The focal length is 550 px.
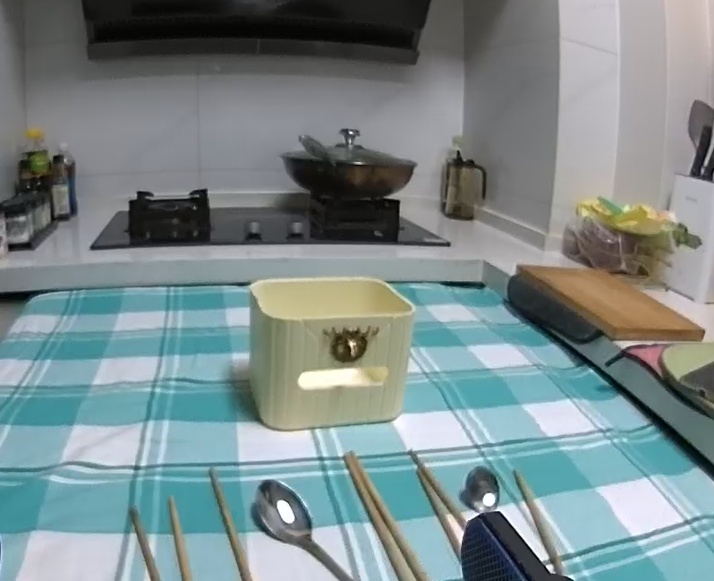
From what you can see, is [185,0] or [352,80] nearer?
[185,0]

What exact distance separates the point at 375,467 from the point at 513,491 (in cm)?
13.9

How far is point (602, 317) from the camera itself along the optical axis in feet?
2.52

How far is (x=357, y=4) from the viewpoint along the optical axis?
130.4 centimetres

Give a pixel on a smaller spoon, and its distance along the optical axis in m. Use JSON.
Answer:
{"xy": [480, 488], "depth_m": 0.467}

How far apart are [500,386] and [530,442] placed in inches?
5.35

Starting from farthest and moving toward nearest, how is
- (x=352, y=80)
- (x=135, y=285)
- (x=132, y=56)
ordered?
(x=352, y=80), (x=132, y=56), (x=135, y=285)

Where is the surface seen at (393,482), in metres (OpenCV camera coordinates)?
(0.039, 0.176, 0.496)

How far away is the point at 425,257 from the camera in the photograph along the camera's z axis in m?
1.10

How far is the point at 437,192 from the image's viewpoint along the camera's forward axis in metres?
1.70

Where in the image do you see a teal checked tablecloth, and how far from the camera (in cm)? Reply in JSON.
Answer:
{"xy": [88, 410], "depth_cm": 54.8}

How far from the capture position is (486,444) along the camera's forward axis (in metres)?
0.57

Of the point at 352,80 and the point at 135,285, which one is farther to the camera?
the point at 352,80

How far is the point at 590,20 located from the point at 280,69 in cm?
84.3

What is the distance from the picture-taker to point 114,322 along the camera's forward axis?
0.80 m

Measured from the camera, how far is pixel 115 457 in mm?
477

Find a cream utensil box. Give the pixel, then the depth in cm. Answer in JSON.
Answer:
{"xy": [330, 351], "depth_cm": 54.7}

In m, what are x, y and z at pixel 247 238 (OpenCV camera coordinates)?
(-0.223, -0.108, 1.121)

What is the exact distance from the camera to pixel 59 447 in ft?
1.56

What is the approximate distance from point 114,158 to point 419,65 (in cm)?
92.5
